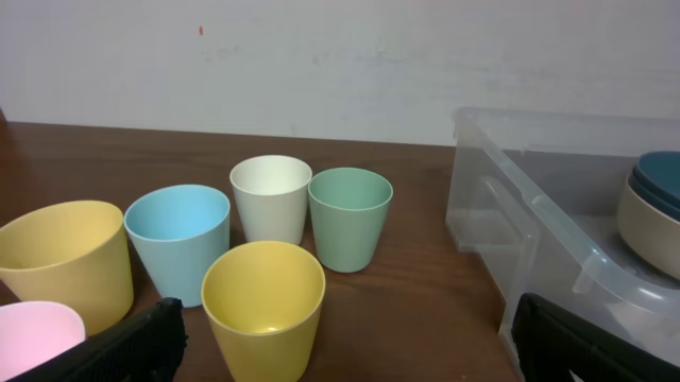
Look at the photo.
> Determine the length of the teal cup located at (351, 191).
It's about 10.2 centimeters long.
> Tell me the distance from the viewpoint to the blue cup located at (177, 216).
Approximately 30.1 centimeters.
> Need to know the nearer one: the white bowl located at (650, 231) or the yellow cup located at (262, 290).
The yellow cup.
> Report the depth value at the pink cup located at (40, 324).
The pink cup located at (40, 324) sits about 19.0 centimeters away.
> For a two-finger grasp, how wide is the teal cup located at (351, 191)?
I'd estimate 6.5 centimeters.
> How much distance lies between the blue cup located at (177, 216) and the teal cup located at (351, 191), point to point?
Roughly 16.3 centimeters in a straight line.
